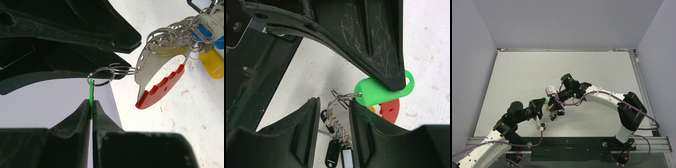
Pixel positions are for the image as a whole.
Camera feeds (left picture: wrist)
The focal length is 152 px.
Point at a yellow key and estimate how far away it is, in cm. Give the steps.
Pixel: (214, 63)
Endpoints: (207, 52), (223, 77)
Apparent size = √((223 - 207)² + (77 - 52)²) = 30 px
Real size ≈ 3.6 cm
Depth = focal length · real size / apparent size = 152 · 3.6 / 30 = 18.2 cm
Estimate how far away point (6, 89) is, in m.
0.14
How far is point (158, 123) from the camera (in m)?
0.37
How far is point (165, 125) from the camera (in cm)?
34.2
